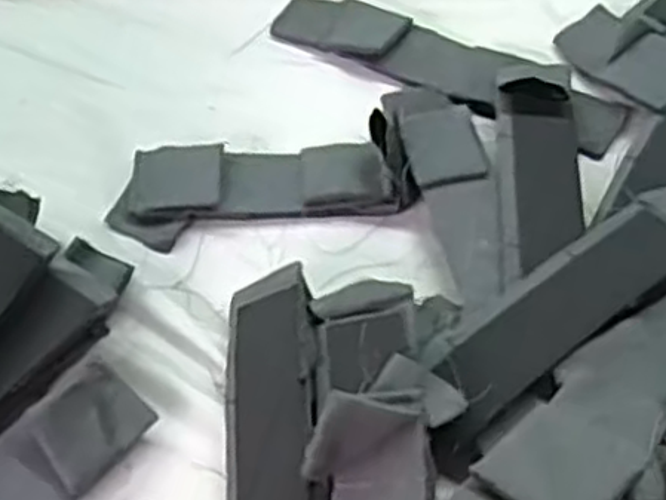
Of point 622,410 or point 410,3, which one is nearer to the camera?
point 622,410

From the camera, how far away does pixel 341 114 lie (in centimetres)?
59.2

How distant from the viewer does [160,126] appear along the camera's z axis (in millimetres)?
608

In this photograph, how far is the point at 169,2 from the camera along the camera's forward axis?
661 millimetres

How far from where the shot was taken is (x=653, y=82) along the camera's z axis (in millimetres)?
564

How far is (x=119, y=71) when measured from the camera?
63.1 centimetres

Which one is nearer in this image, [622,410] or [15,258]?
[622,410]

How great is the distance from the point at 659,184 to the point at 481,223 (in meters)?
0.10

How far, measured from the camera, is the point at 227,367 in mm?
485

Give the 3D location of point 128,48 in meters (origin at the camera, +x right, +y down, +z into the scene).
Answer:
(-0.132, -0.131, 0.639)

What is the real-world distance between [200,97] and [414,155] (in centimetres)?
15.3

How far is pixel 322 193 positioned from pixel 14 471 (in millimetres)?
217

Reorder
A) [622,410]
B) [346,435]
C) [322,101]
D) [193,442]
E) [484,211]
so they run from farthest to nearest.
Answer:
[322,101] → [484,211] → [193,442] → [346,435] → [622,410]

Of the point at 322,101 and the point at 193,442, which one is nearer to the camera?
the point at 193,442

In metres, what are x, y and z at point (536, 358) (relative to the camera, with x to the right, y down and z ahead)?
(0.096, 0.051, 0.447)

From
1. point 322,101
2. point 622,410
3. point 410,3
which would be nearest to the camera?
point 622,410

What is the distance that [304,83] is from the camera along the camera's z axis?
0.61 metres

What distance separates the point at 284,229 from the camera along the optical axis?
551 millimetres

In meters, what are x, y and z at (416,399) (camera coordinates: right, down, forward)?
(0.037, 0.066, 0.417)

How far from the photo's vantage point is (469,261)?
507 mm

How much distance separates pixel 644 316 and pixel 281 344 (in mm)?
179

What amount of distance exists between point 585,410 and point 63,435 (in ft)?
0.79
